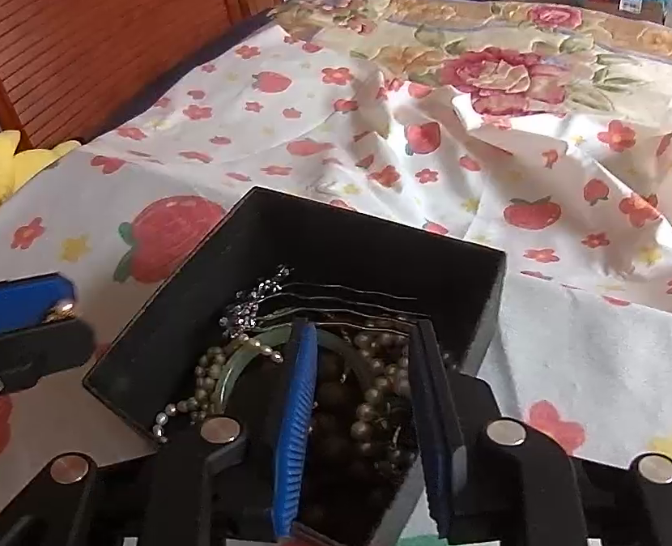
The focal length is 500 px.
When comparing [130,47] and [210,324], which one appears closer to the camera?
[210,324]

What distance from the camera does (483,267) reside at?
0.195 metres

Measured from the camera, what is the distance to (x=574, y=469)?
69 mm

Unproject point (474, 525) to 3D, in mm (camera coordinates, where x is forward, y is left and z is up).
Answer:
(70, -21, -40)

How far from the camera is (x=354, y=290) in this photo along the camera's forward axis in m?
0.244

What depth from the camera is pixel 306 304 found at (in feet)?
0.807

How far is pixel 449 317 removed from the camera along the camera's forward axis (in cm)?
21.9

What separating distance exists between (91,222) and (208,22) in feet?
3.273

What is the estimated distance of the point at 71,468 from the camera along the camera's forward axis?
71 millimetres

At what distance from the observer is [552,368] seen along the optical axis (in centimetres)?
21.4

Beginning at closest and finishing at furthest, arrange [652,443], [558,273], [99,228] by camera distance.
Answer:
1. [652,443]
2. [99,228]
3. [558,273]

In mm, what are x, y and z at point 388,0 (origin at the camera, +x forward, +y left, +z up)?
(1175, -133, 718)

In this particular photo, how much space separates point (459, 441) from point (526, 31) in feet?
3.881

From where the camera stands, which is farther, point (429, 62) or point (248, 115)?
point (429, 62)

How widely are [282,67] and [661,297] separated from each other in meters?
0.839

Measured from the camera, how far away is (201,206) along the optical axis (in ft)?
1.096

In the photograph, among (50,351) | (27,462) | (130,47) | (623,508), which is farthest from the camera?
(130,47)

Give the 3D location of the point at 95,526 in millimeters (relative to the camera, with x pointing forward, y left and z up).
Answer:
(66, 38, -42)

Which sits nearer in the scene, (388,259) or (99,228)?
(388,259)

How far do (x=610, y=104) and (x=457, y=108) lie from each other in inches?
12.15

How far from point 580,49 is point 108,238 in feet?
3.418

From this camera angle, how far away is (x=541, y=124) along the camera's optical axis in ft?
2.447

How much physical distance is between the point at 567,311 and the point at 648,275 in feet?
1.014
